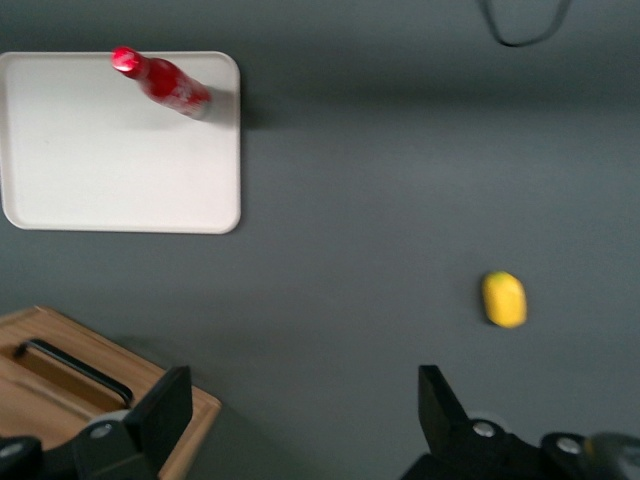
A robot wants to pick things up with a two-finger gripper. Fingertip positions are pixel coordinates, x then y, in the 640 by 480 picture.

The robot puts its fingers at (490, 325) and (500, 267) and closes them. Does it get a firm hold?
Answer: Yes

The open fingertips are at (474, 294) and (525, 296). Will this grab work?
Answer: Yes

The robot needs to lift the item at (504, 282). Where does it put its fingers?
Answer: [[473, 302], [527, 290]]

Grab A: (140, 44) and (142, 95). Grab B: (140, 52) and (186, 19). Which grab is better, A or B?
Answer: A

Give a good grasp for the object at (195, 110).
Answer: [[121, 90], [166, 56]]

